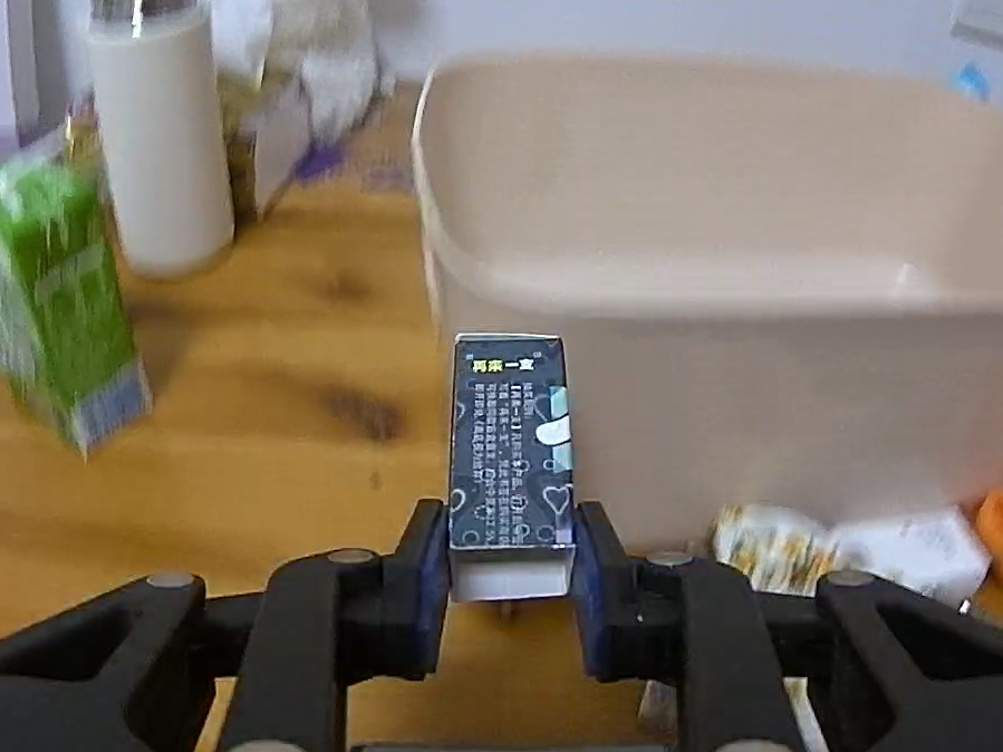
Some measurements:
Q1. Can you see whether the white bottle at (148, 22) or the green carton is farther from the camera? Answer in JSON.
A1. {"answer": "white bottle"}

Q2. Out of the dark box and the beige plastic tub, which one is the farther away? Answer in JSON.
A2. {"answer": "beige plastic tub"}

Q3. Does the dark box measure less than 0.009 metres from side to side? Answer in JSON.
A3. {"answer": false}

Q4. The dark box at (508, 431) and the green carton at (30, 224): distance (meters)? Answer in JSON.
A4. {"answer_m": 0.199}

